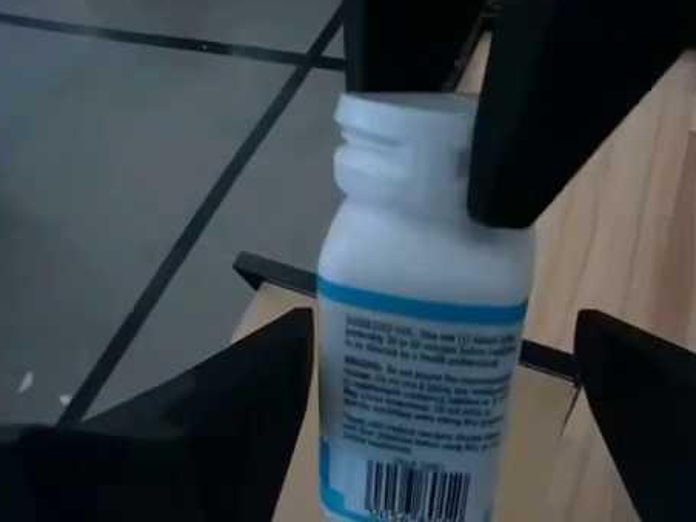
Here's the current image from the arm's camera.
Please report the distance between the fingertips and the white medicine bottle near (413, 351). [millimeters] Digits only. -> 33
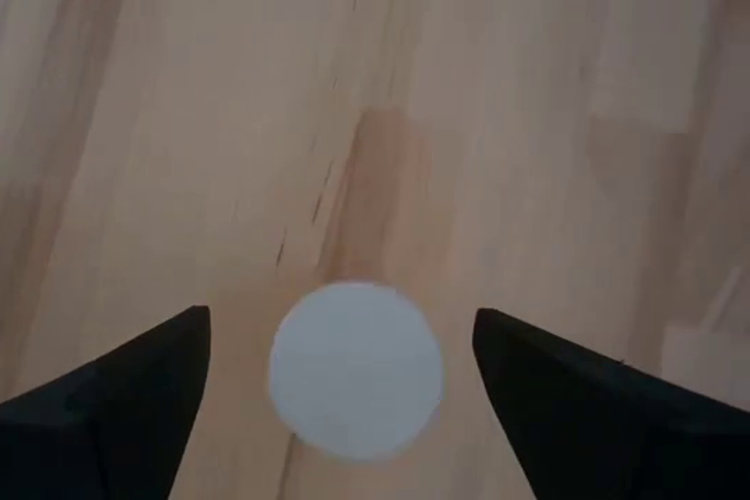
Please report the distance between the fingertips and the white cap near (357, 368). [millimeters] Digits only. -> 10
